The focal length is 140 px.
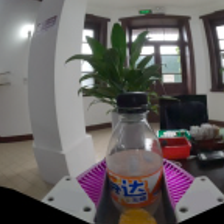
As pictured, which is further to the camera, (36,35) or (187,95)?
(36,35)

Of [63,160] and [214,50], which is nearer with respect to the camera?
[63,160]

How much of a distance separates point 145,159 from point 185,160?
401 millimetres

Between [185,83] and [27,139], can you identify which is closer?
[27,139]

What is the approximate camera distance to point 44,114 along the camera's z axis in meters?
1.178

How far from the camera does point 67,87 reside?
124.0cm

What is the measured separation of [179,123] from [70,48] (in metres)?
1.218

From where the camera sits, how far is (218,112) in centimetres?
264.4

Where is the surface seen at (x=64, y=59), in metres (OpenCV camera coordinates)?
(-0.463, -0.476, 1.161)

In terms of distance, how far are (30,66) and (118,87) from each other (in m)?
1.188

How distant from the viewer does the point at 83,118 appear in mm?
1511

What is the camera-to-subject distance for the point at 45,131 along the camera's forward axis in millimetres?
1209

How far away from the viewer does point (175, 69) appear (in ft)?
10.818

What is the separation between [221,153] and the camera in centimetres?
34.7

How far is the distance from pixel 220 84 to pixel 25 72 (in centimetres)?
484.8

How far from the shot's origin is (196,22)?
251.8 cm

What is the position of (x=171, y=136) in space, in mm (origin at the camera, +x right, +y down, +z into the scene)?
(250, 106, 532)
